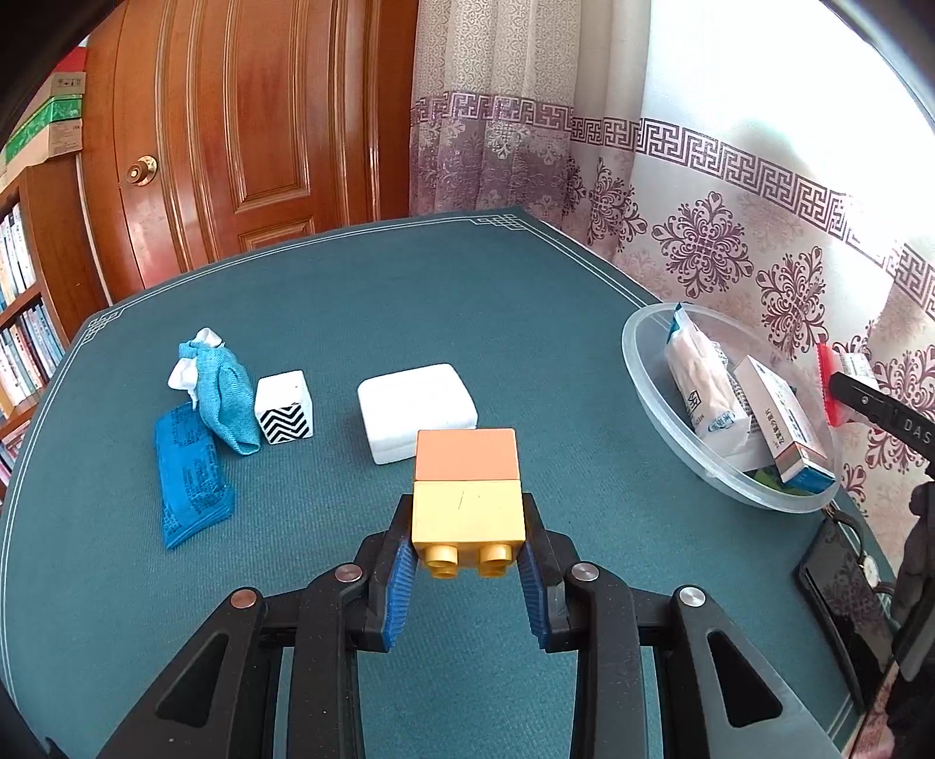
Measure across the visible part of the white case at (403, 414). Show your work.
Physical size ~ 6.0 cm
Opposite edges: (364, 424), (471, 398)
Size in the image = sqrt((471 - 364)**2 + (424 - 398)**2) = 110 px
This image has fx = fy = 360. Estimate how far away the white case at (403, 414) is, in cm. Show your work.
Distance from the camera = focal length * physical size / size in the image = 360 * 6.0 / 110 = 19.6 cm
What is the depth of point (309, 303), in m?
0.313
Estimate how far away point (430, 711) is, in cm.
11.1
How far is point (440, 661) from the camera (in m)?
0.127
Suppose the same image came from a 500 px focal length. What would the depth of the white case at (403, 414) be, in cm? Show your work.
Distance from the camera = focal length * physical size / size in the image = 500 * 6.0 / 110 = 27.3 cm
